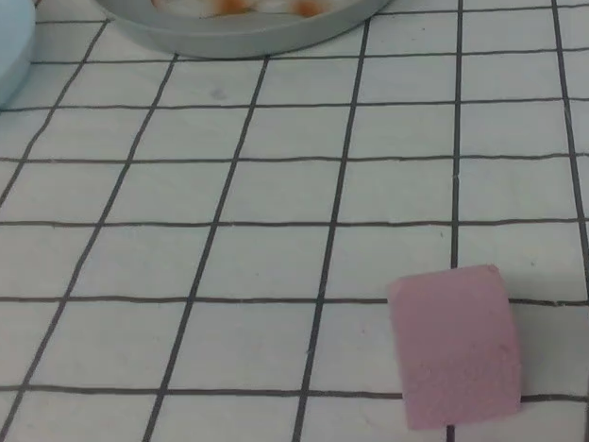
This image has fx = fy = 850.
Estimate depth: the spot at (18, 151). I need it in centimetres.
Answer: 40.9 centimetres.
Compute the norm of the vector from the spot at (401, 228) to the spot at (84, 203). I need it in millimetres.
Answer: 138 millimetres.
